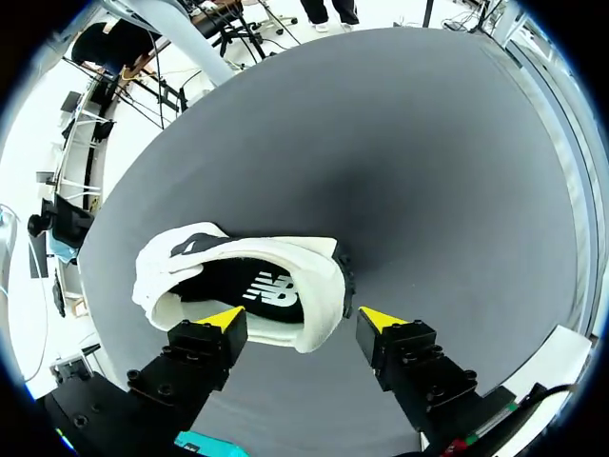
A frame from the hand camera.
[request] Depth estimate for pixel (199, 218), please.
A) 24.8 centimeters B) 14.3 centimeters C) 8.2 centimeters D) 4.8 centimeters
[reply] A)
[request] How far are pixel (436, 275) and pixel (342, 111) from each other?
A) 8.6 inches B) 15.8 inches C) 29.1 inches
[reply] A)
